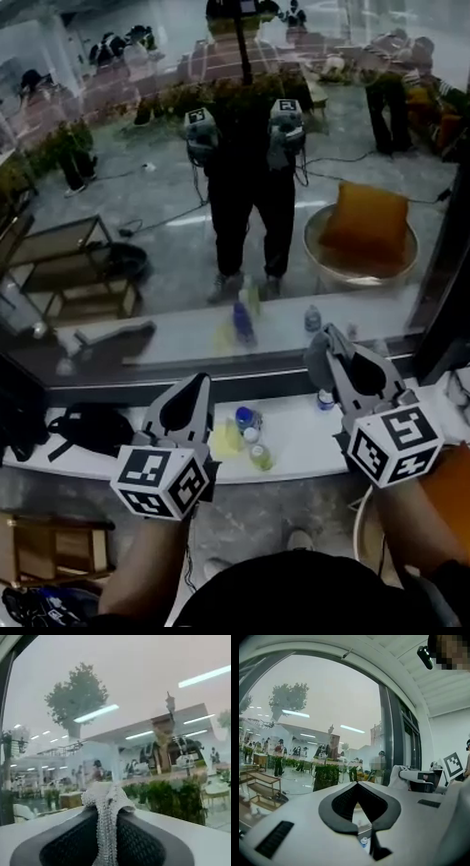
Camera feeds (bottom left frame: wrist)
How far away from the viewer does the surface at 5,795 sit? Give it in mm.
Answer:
912 mm
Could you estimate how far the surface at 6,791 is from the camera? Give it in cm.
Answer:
91.5 cm
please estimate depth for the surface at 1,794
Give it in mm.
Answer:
883 mm
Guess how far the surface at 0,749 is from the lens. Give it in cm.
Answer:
94.1 cm
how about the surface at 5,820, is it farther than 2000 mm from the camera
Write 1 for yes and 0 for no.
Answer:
0
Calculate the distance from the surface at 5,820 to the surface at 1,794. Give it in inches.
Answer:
7.8 in
